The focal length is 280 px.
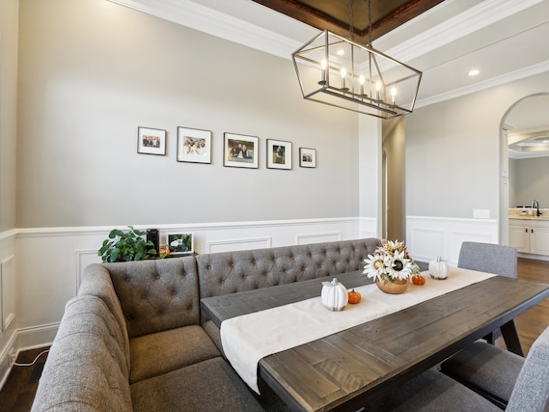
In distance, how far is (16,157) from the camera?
2.43 m

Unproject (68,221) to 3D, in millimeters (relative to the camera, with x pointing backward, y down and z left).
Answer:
(-2605, 137, 1819)

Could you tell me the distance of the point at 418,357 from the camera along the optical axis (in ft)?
3.30

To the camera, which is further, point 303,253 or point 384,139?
point 384,139

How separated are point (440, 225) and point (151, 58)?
470 centimetres

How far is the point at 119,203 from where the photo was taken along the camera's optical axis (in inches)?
109

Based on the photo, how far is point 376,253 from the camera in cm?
180

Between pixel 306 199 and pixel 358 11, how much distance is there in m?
2.21

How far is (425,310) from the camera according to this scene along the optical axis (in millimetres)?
1435

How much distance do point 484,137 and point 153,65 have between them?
452 cm

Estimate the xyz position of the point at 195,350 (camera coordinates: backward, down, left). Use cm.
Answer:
(-163, 82, 45)

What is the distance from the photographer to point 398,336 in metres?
1.17

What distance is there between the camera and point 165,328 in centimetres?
193

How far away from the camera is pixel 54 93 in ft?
8.36

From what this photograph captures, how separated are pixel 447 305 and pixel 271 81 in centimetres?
314

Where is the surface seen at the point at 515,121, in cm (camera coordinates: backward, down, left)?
(-587, -183, -520)

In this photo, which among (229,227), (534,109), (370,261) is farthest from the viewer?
(534,109)

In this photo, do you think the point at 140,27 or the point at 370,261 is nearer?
the point at 370,261

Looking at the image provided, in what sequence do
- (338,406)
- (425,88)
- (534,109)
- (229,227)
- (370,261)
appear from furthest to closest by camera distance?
1. (534,109)
2. (425,88)
3. (229,227)
4. (370,261)
5. (338,406)

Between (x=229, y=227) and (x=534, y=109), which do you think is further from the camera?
(x=534, y=109)

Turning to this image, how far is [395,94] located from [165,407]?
238 cm

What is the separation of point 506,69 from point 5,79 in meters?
5.32

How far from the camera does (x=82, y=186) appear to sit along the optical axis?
8.66ft
